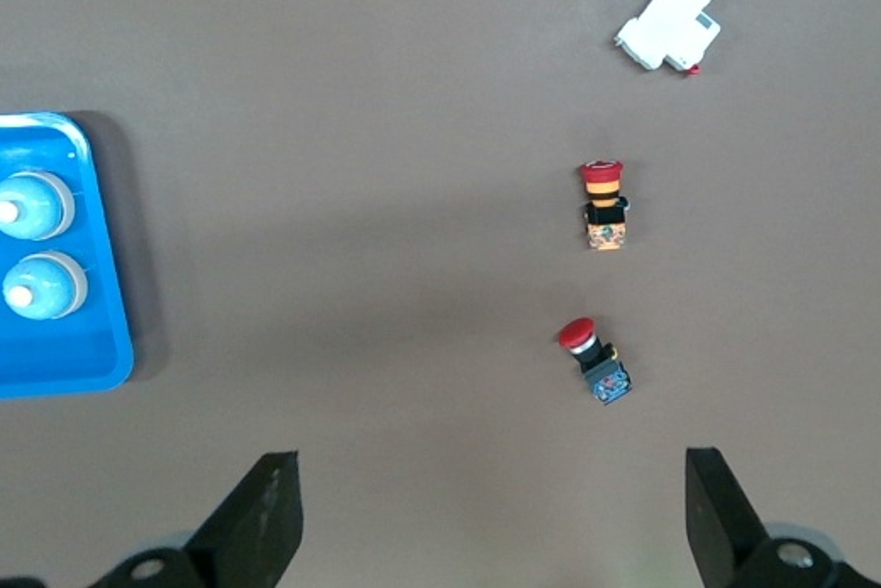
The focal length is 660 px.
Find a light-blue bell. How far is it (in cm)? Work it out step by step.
Position in the image: (33, 207)
Edge pixels: (32, 171), (32, 239)
Size in the image = 239 − 171 = 68 px
Physical size ≈ 6.1 cm
Distance from the camera = focal length × physical size ÷ size in the image = 660 × 6.1 ÷ 68 = 59.2 cm
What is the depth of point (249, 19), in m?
0.580
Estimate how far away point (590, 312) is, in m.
0.627
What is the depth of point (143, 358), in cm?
64.2
